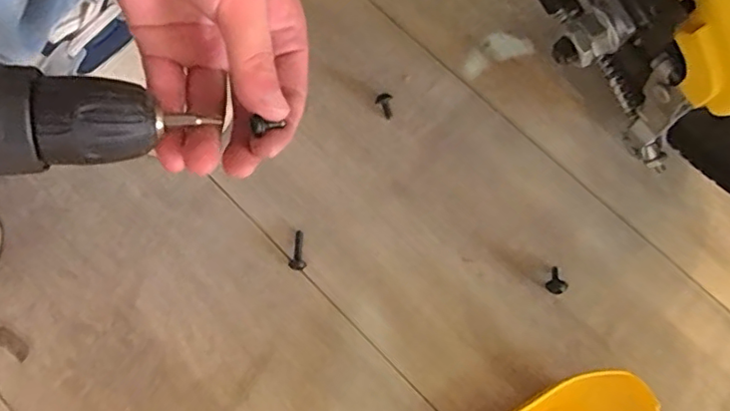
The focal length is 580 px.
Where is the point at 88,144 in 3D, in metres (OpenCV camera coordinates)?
(-0.113, -0.025, 0.237)

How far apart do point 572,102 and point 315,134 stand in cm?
20.6

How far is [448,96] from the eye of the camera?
464mm

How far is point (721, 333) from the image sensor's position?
0.41 m

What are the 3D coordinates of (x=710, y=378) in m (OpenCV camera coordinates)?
(0.238, 0.119, 0.398)

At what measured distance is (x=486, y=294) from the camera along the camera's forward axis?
1.356ft

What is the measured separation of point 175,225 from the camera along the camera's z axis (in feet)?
1.39

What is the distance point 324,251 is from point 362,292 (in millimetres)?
41

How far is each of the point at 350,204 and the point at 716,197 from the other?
0.916 ft

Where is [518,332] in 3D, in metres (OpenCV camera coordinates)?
(0.107, 0.089, 0.405)

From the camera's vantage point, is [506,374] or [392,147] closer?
[506,374]

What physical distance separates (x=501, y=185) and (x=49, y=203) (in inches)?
13.32

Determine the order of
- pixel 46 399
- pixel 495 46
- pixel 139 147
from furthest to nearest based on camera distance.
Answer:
1. pixel 495 46
2. pixel 46 399
3. pixel 139 147

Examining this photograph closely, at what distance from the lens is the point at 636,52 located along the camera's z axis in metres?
0.30

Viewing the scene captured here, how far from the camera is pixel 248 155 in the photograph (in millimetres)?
263

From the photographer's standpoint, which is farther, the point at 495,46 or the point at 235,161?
the point at 495,46

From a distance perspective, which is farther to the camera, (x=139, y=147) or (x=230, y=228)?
(x=230, y=228)

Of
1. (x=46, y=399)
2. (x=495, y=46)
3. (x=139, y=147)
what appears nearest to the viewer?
(x=139, y=147)

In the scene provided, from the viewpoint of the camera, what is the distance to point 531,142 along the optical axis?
0.45 m

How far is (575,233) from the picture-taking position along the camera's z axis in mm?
429

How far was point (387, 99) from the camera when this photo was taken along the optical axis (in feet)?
1.48

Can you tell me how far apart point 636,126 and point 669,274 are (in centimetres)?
14.5

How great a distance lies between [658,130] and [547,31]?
0.19 metres
